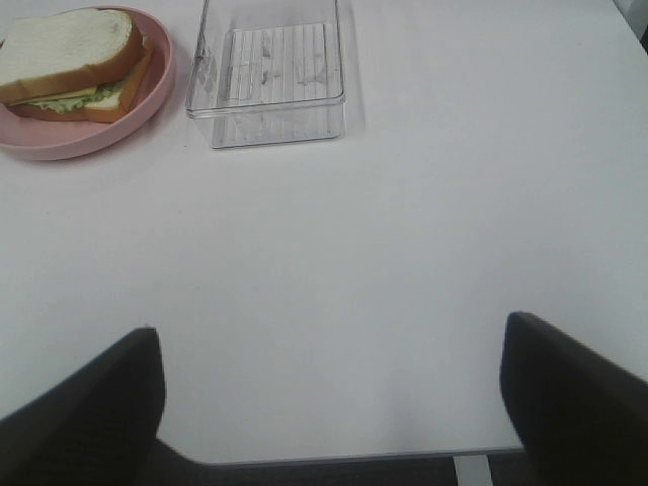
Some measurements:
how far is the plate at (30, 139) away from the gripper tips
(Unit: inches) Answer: 17.7 inches
